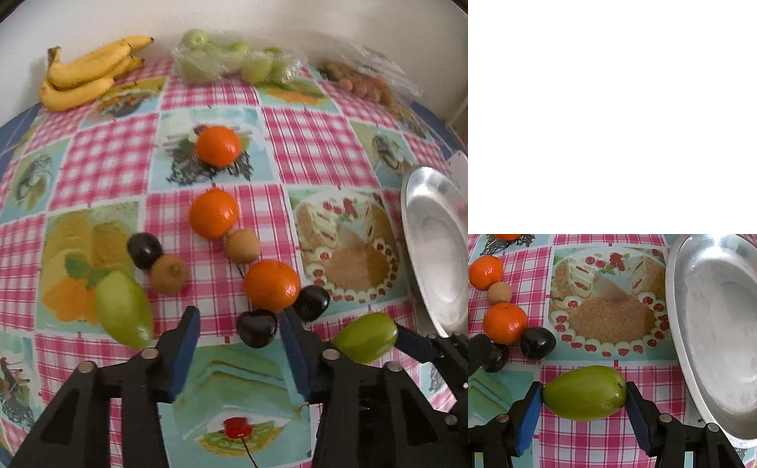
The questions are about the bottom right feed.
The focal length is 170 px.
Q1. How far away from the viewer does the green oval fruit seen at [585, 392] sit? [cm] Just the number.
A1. 9.6

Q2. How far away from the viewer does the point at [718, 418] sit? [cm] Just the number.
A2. 12.8

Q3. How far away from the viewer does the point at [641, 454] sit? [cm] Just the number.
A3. 12.3

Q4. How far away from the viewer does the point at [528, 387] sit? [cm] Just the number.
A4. 12.7

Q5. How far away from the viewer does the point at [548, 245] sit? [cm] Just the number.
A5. 14.8

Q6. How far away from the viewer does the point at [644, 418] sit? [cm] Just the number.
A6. 8.2

